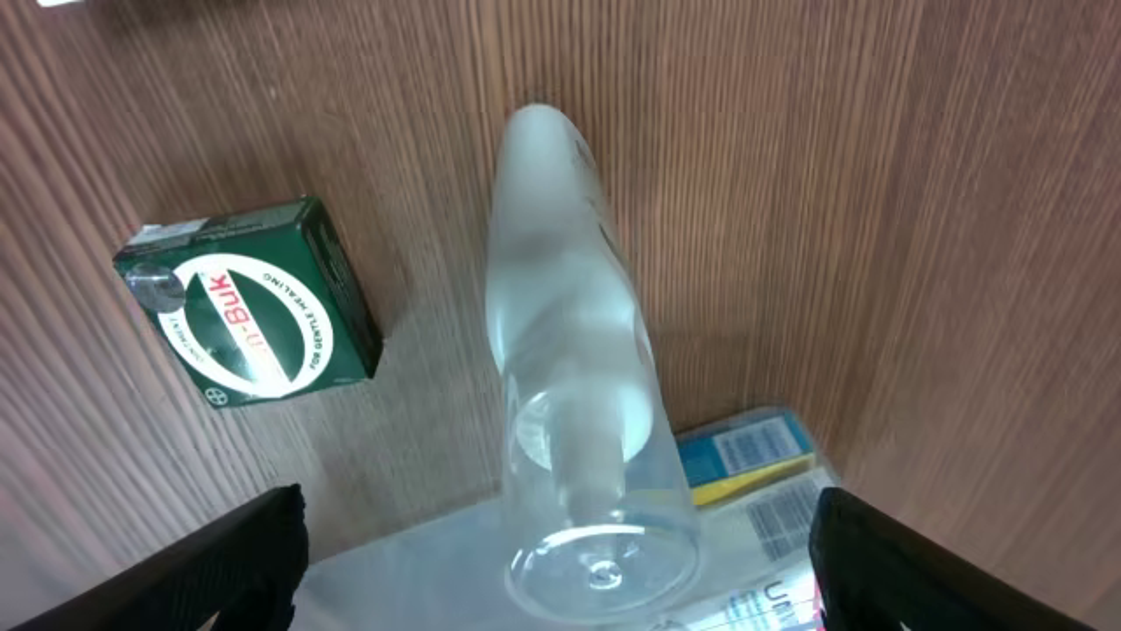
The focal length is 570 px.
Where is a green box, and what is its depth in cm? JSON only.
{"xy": [239, 279], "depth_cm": 17.8}
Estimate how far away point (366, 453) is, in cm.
26.0
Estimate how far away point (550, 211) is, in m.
0.121
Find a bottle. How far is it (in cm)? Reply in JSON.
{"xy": [598, 505], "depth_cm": 8.3}
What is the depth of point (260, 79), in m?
0.170
